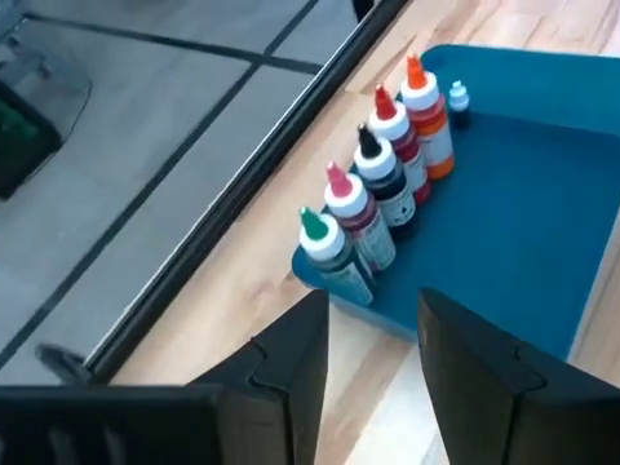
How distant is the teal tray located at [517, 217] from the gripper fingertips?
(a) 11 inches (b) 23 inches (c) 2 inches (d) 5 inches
a
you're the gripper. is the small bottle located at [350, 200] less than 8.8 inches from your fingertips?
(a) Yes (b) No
a
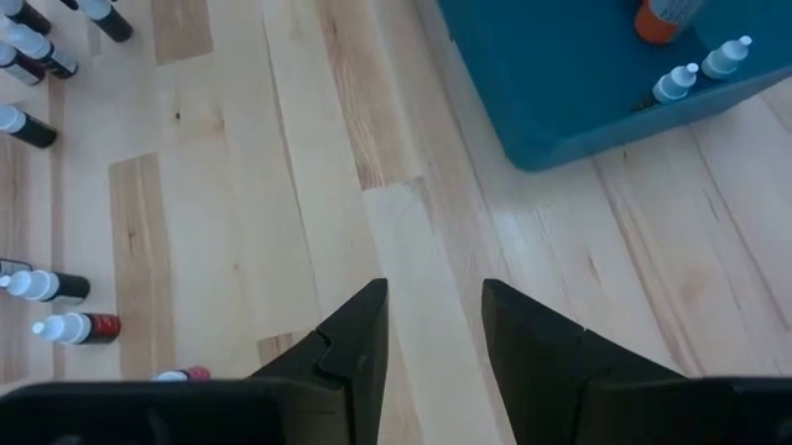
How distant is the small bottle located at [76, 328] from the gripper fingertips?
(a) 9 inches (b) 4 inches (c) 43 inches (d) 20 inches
a
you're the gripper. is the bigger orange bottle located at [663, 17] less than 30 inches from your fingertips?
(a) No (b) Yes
b
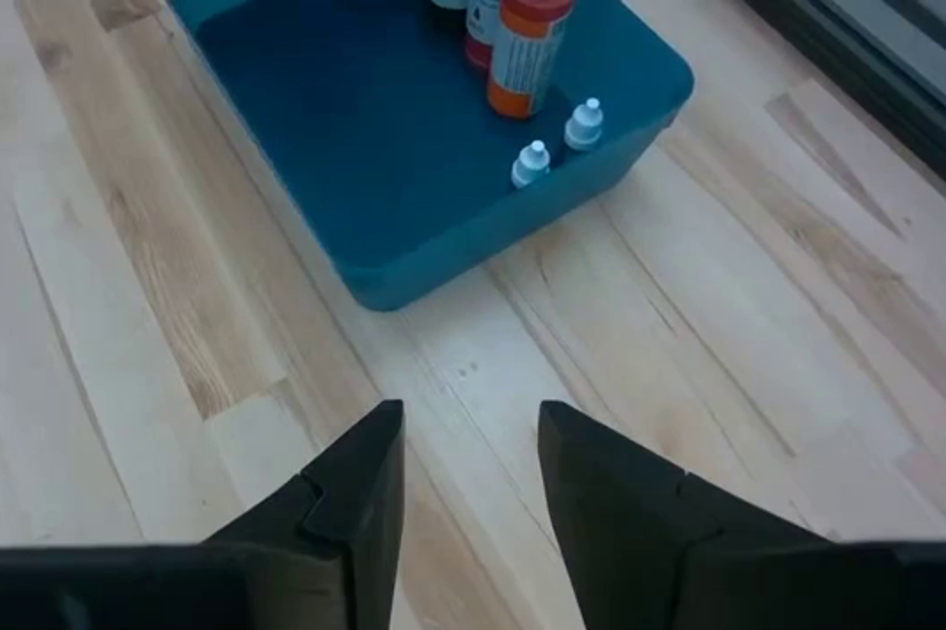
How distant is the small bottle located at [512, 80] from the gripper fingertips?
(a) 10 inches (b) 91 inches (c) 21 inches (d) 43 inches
a
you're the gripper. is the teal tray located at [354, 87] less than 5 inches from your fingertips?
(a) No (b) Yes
a
